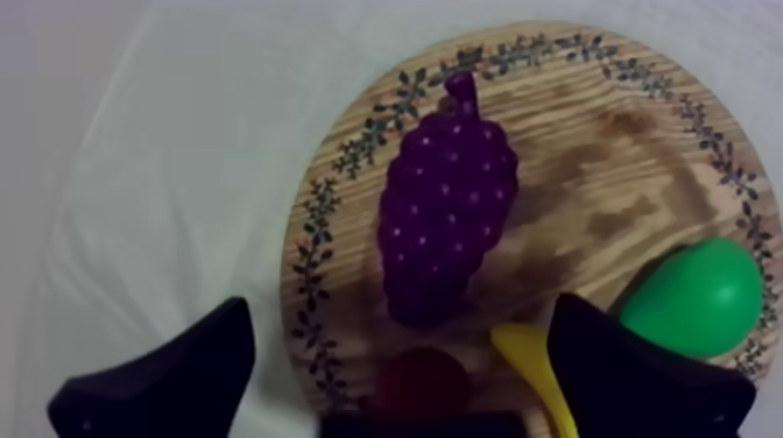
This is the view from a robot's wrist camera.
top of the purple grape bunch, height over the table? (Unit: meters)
0.056 meters.
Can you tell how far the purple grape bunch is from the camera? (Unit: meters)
0.216 meters.
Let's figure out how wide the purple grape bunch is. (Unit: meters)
0.064 meters.
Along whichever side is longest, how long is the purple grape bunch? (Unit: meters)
0.114 meters.
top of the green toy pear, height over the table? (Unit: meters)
0.061 meters.
